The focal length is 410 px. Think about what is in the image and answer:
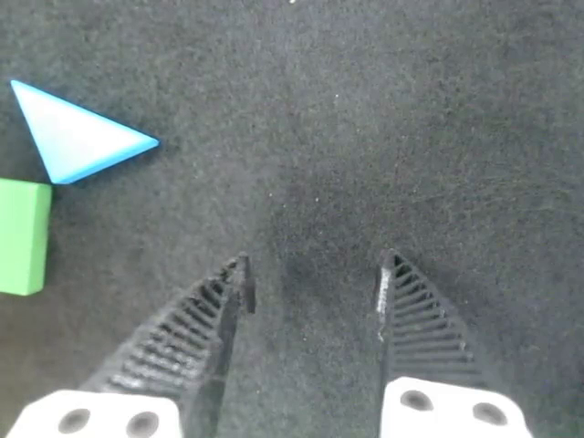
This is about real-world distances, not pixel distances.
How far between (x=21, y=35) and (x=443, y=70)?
13.7cm

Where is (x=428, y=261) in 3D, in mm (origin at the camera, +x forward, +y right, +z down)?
(131, 45, 15)

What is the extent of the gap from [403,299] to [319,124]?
5.9 centimetres

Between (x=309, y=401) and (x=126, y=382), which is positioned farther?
(x=309, y=401)

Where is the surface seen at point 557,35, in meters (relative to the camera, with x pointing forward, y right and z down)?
(0.124, 0.081, -0.053)

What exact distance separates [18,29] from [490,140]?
0.514 ft

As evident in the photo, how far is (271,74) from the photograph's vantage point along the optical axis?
0.131m

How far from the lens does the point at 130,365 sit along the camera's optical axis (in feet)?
0.277

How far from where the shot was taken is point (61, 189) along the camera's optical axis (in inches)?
5.49

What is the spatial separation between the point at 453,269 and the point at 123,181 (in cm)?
11.0

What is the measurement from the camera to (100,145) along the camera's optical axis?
0.128m

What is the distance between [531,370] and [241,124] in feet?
0.395

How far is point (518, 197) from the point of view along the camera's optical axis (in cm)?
12.8

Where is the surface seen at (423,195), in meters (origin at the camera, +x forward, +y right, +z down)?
(0.130, 0.043, -0.005)

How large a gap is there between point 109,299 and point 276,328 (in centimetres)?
5.8

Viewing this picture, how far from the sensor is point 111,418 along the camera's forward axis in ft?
0.233

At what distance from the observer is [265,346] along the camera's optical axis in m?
0.137

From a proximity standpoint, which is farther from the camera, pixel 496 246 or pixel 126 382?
pixel 496 246

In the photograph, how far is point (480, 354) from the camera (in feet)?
0.287

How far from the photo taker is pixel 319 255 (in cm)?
13.3
